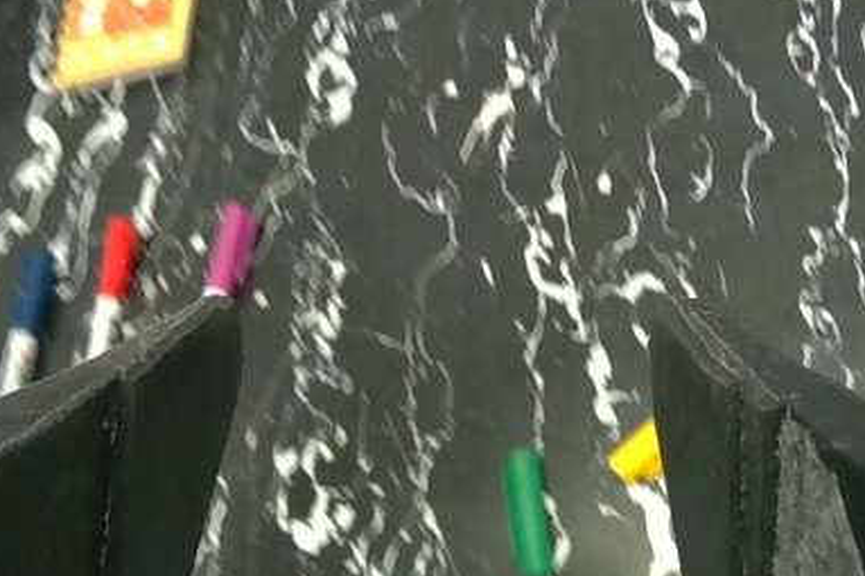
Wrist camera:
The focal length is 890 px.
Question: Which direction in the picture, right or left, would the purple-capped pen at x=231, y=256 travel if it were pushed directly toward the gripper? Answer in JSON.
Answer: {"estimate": "right"}

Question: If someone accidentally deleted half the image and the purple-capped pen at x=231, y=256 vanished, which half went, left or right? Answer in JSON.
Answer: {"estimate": "left"}

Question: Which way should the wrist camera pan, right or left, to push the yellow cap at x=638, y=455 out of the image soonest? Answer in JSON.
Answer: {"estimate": "left"}

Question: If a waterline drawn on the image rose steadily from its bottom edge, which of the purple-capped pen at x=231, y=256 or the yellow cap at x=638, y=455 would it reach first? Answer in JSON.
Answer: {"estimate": "the yellow cap"}

